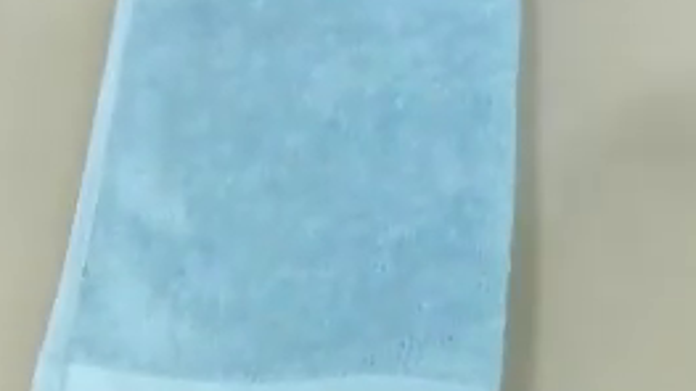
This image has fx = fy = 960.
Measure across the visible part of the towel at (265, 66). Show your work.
Real span ≈ 17.2 cm
Opposite edges: (108, 55), (515, 86)
Span in pixels = √((515 - 108)² + (86 - 55)²) = 408 px
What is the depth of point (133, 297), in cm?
35.5
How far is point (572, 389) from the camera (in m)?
0.34
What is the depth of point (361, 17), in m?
0.40
